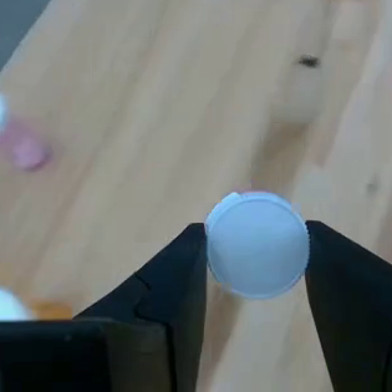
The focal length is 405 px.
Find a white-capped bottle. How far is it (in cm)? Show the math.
Position in the image: (258, 244)
Opposite edges: (257, 192), (257, 299)
Size in the image = 299 − 192 = 107 px
Actual size ≈ 2.7 cm
Depth = focal length × actual size ÷ size in the image = 405 × 2.7 ÷ 107 = 10.2 cm
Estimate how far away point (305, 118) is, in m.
0.428
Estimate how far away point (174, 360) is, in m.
0.067
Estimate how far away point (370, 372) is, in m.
0.068
